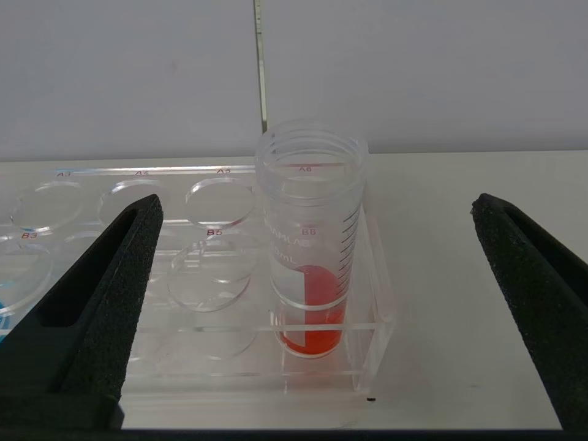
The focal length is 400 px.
**At what distance from the camera does the surface at (572, 364) appear (centimetres)?**
Around 7.6 centimeters

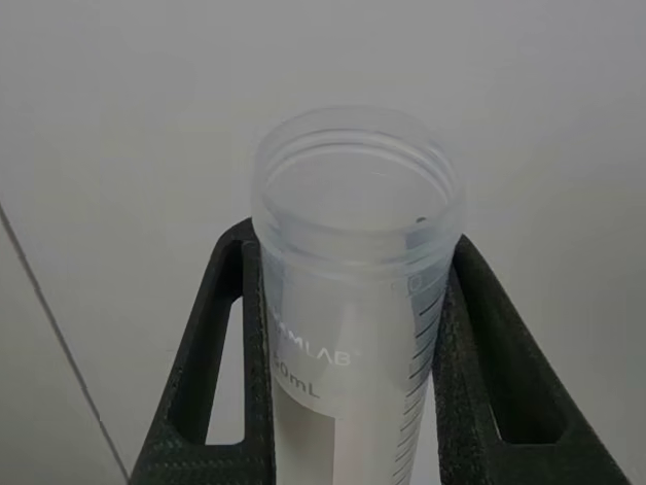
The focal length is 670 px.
**At what distance from the camera does the surface at (606, 160) appear (centimetres)?**
Around 30.6 centimeters

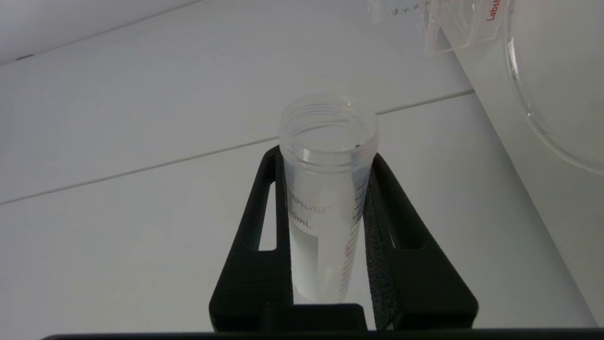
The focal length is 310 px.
**At what distance from the camera does the surface at (58, 148) appear (centimetres)?**
Around 54.1 centimeters

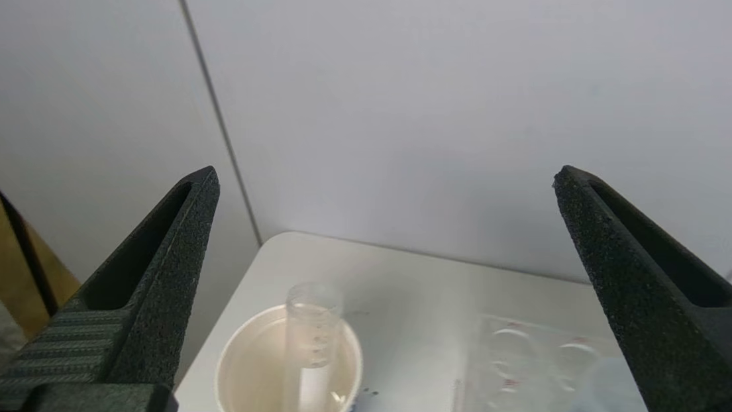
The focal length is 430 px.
**At what distance from the camera does the surface at (38, 87) appear (centimetres)?**
Around 42.0 centimeters

